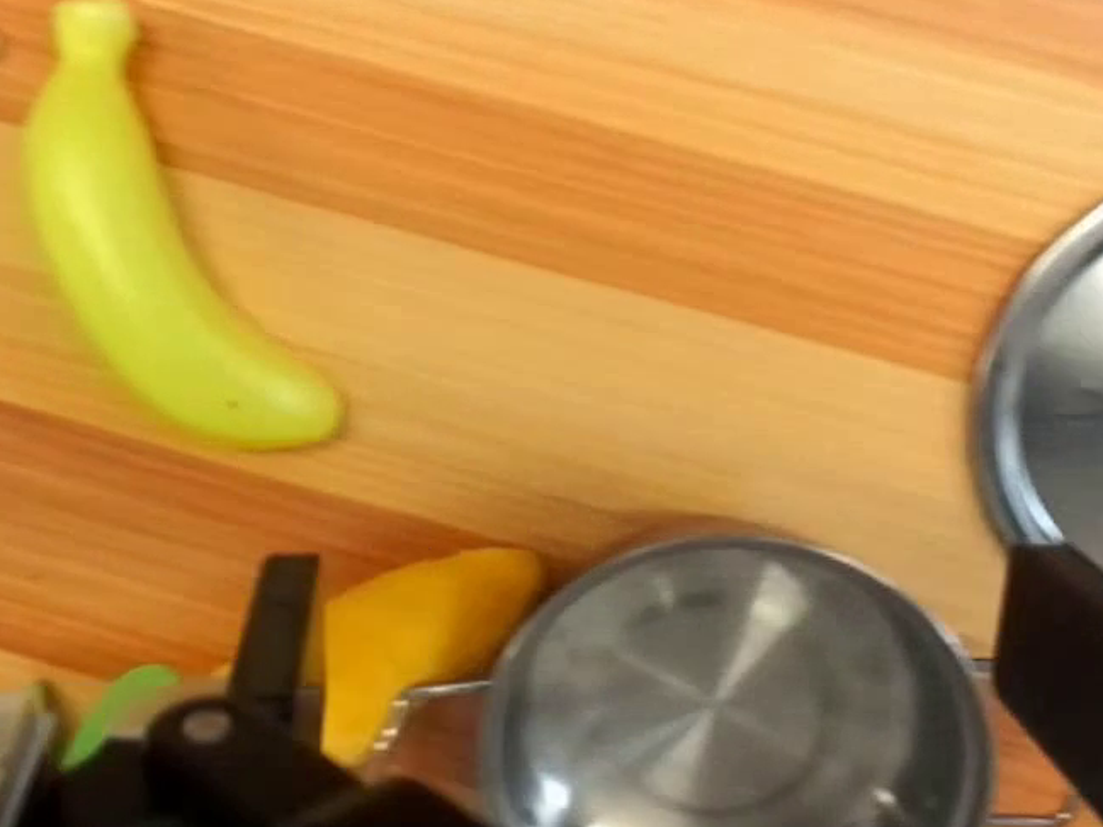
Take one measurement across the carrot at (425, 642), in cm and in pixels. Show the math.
True size ~ 2.7 cm
Opposite edges: (376, 576), (454, 681)
Apparent size = sqrt((454 - 376)**2 + (681 - 576)**2) = 131 px
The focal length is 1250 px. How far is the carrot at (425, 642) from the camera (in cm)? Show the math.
Distance from the camera = focal length * true size / apparent size = 1250 * 2.7 / 131 = 25.8 cm
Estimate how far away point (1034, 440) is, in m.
0.253
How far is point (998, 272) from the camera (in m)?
0.248
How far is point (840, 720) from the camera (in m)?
0.255
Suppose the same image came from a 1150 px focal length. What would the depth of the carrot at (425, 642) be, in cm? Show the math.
Distance from the camera = focal length * true size / apparent size = 1150 * 2.7 / 131 = 23.7 cm
